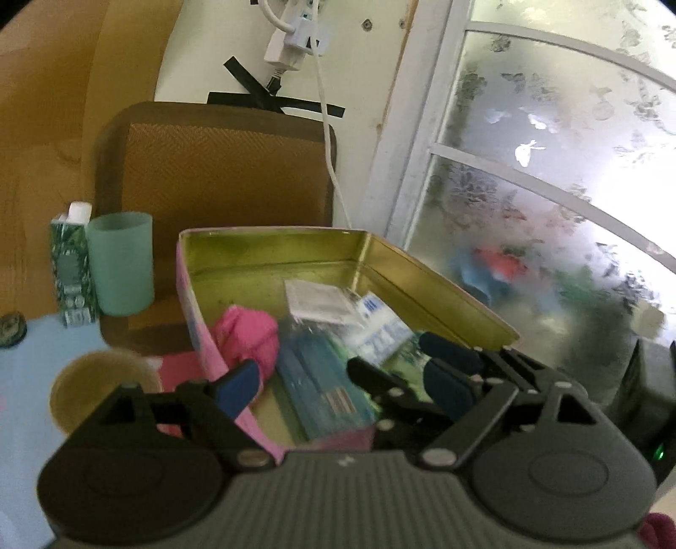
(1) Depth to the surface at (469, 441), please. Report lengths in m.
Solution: 0.065
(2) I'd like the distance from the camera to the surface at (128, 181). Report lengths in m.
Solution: 0.277
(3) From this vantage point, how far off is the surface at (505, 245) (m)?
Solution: 0.456
